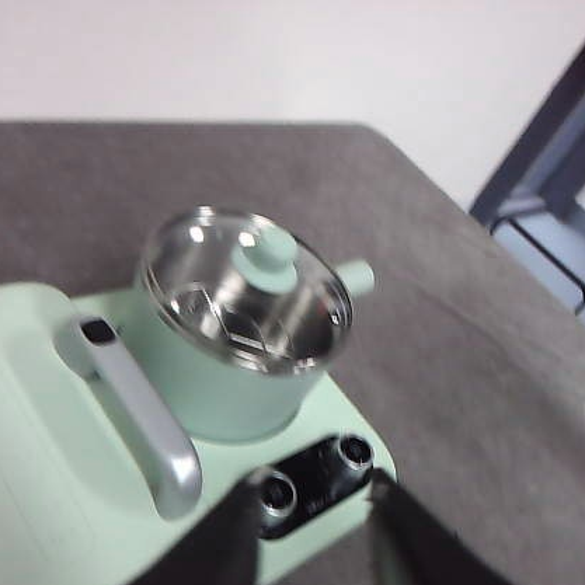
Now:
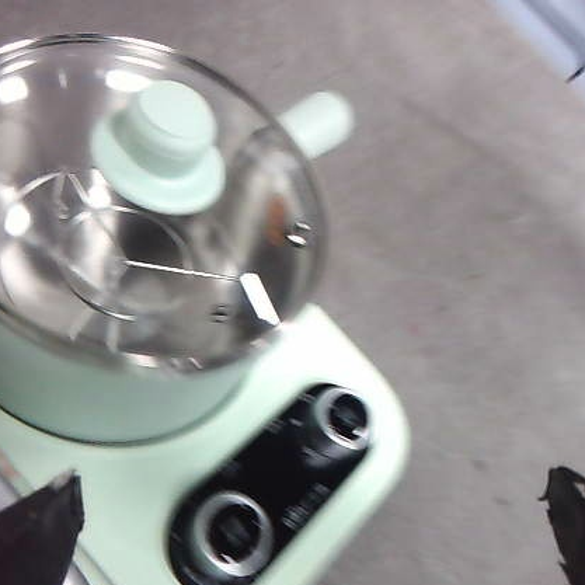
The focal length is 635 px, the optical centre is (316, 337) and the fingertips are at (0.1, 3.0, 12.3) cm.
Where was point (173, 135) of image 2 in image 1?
[276, 251]
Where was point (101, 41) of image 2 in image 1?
[244, 215]
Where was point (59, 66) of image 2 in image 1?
[218, 228]
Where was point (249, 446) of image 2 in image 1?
[290, 458]
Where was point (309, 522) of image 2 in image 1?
[321, 513]
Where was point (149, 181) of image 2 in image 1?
[259, 274]
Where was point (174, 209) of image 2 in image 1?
[268, 290]
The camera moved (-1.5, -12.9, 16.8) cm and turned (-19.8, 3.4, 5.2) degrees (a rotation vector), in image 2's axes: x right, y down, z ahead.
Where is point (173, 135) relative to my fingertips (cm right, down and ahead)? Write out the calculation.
Same point in image 1: (276, 251)
Lens distortion: small
Without the rotation = (276, 251) rotated by (19.8, -3.4, -5.2) degrees = (211, 12)
Shift in y = 12 − 135 = -123 px
Pixels from centre = 12 − 337 = -325 px
Depth = (focal length × move down − pixels from centre × move ahead) ÷ shift = (635 × (-12.9) − (-325) × 16.8) ÷ (-123) = (-8191.5 − (-5460)) ÷ (-123) = -2731.5 ÷ (-123) = 22.2 cm
Right of the camera = (x − centre x) × depth ÷ focal length = (173 − 316) × 22.2 ÷ 635 = -5.0 cm
Down from the camera = (y − centre y) × depth ÷ focal length = (135 − 337) × 22.2 ÷ 635 = -7.1 cm
From the fingertips = (right, down, depth) − fingertips = (-5.0, -7.1, 22.2) − (0.1, 3.0, 12.3) = (-5.1, -10.1, 9.9) cm
Between the fingers? no
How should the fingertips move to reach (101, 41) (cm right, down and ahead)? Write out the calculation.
Same point in image 1: (244, 215)
Lens distortion: small
Without the rotation = (244, 215) rotated by (19.8, -3.4, -5.2) degrees = (169, -31)
Shift in y = -31 − 41 = -72 px
Pixels from centre = -31 − 337 = -368 px
Depth = (focal length × move down − pixels from centre × move ahead) ÷ shift = (635 × (-12.9) − (-368) × 16.8) ÷ (-72) = (-8191.5 − (-6182.4)) ÷ (-72) = -2009.1 ÷ (-72) = 27.9 cm
Right of the camera ≈ -9.3 cm
Down from the camera ≈ -12.9 cm
From the fingertips = (right, down, depth) − fingertips = (-9.3, -12.9, 27.9) − (0.1, 3.0, 12.3) = (-9.4, -15.9, 15.6) cm
Between the fingers? no
